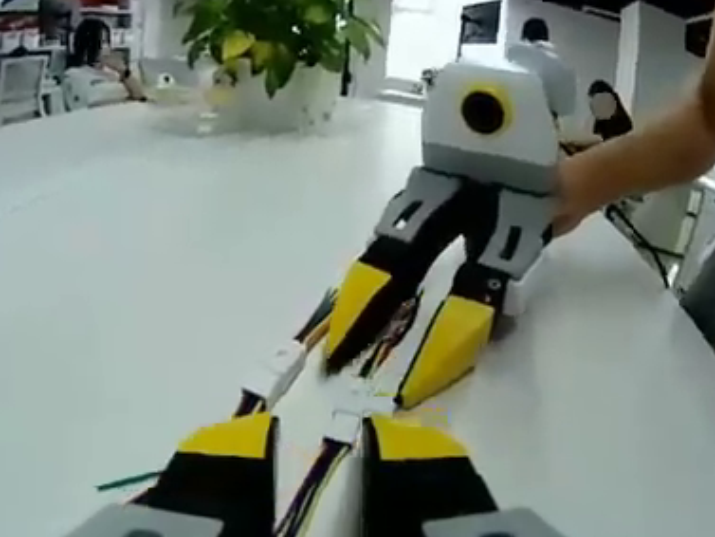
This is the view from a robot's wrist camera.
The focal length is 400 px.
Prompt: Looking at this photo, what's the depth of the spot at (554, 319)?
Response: 8.9 inches

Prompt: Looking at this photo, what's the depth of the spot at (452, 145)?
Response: 8.0 inches

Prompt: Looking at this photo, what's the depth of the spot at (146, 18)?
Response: 182.5 inches

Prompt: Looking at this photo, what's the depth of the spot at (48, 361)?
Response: 5.2 inches

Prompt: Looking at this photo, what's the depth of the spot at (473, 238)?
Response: 9.0 inches

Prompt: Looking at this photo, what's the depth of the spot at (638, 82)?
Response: 134.7 inches

